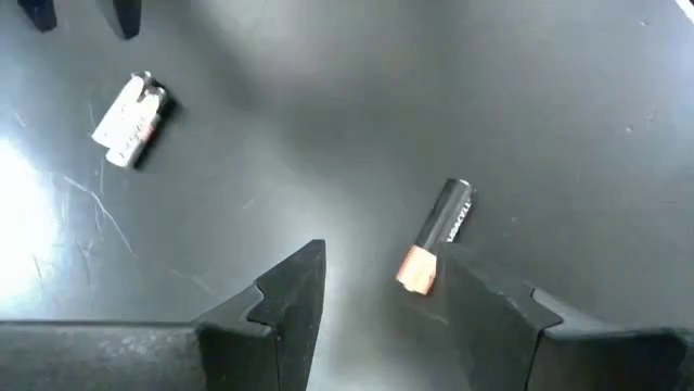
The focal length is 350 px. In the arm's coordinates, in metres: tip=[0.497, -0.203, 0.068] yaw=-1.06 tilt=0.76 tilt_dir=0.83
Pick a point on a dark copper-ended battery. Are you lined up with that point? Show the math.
Dark copper-ended battery: pixel (415, 277)
Going straight down, the gripper lands at: (402, 278)
Error right in the picture ≈ 0.006 m
Error up in the picture ≈ 0.000 m
Picture right, in the arm's axes = (cos(yaw), sin(yaw)) = (cos(-1.06), sin(-1.06)) = (0.489, -0.872)
Picture up, in the arm's axes = (-sin(yaw), cos(yaw)) = (0.872, 0.489)
Move = error right * picture right + error up * picture up = 0.006 * (0.489, -0.872) + 0.000 * (0.872, 0.489) = (0.003, -0.005) m
New position = tip + move = (0.497, -0.203) + (0.003, -0.005) = (0.500, -0.208) m
Distance to move = sqrt(0.003^2 + (-0.005)^2) = 0.006 m
Lined up (within 0.02 m)? 0.006 < 0.02, so yes
